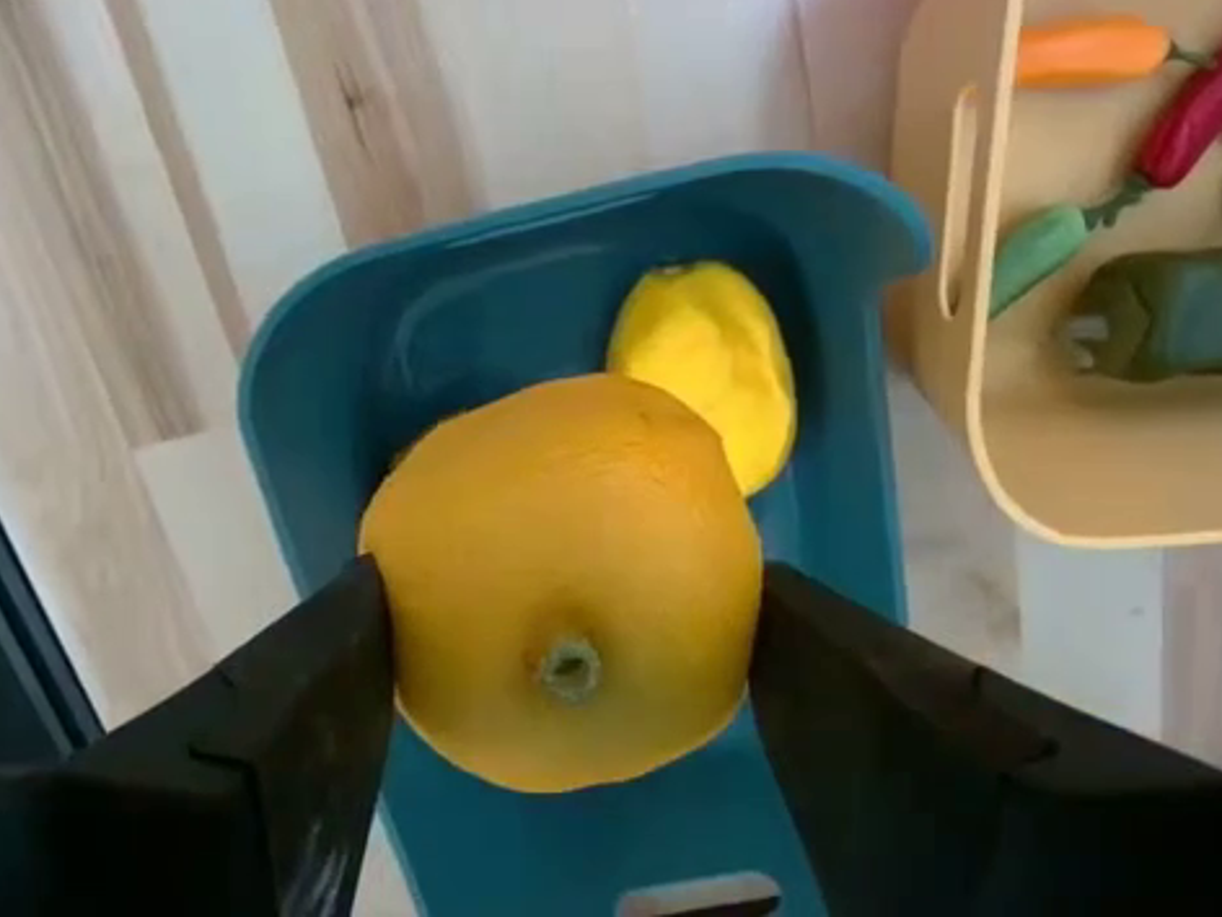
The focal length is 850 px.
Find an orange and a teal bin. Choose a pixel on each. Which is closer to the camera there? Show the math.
Orange: pixel (557, 586), depth ≈ 9.0 cm
Teal bin: pixel (428, 322), depth ≈ 24.5 cm
Compare the depths: 9.0 < 24.5
Answer: orange
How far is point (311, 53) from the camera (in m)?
0.225
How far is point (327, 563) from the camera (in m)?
0.201
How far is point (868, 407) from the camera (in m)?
0.200
